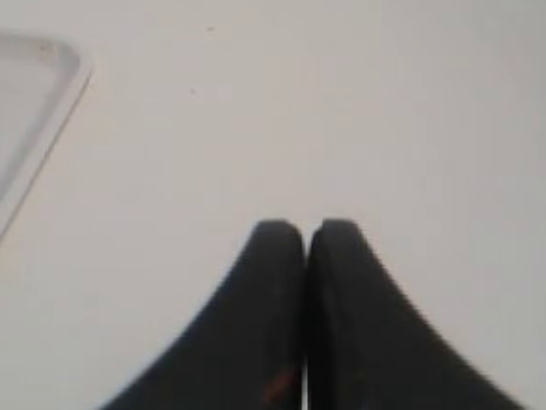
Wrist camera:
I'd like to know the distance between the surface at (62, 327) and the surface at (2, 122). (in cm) 12.9 centimeters
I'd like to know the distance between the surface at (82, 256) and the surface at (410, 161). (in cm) 15.2 centimeters
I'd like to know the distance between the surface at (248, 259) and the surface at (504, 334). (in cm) 25.8 centimeters
